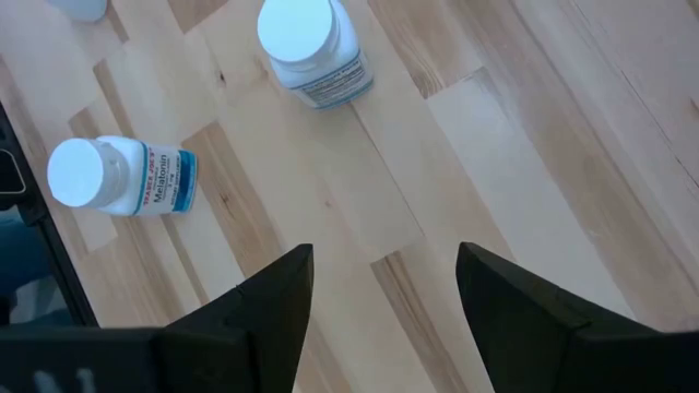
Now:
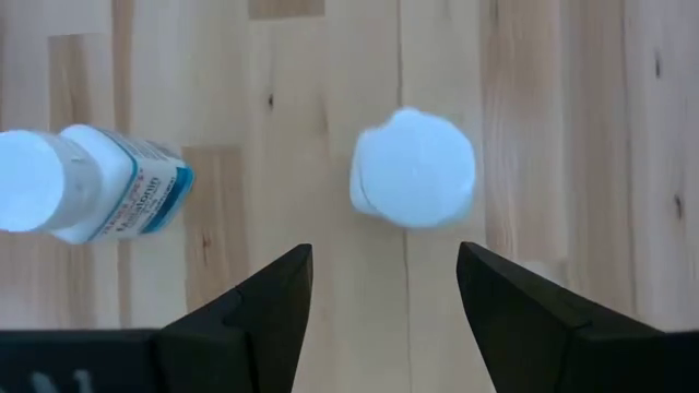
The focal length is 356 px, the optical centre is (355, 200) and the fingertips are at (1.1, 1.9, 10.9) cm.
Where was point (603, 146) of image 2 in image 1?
out of view
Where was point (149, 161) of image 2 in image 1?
[155, 145]
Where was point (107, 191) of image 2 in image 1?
[133, 166]
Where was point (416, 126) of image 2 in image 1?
out of view
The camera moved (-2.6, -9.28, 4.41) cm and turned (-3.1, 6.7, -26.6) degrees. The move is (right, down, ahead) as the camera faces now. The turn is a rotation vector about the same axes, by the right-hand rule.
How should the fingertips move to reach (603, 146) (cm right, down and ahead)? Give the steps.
In image 1: out of view, so can't triangulate
Estimated depth ≈ 19.3 cm
Right of the camera ≈ 13.6 cm
Down from the camera ≈ -2.9 cm
Offset = (right, down, depth) − fingertips = (13.6, -2.9, 19.3) − (1.1, 1.9, 10.9) = (12.5, -4.8, 8.4) cm
Would closing now pinch that exact spot? no
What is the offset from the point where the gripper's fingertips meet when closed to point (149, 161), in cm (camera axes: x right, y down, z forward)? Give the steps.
In image 1: (155, 145)
Lens distortion: small
Corrected for the turn = (155, 145) rotated by (3.1, -6.7, 26.6) degrees = (150, 19)
Parallax in y = 19 − 161 = -142 px
Pixels from centre = 19 − 200 = -181 px
Depth = (focal length × move down − pixels from centre × move ahead) / parallax = (356 × (-9.28) − (-181) × 4.41) / (-142) = (-3303.68 − (-798.21)) / (-142) = -2505.47 / (-142) = 17.6 cm
Right of the camera = (x − centre x) × depth / focal length = (149 − 355) × 17.6 / 356 = -10.2 cm
Down from the camera = (y − centre y) × depth / focal length = (161 − 200) × 17.6 / 356 = -1.9 cm
Offset = (right, down, depth) − fingertips = (-10.2, -1.9, 17.6) − (1.1, 1.9, 10.9) = (-11.3, -3.8, 6.7) cm
Would closing now pinch that exact spot? no
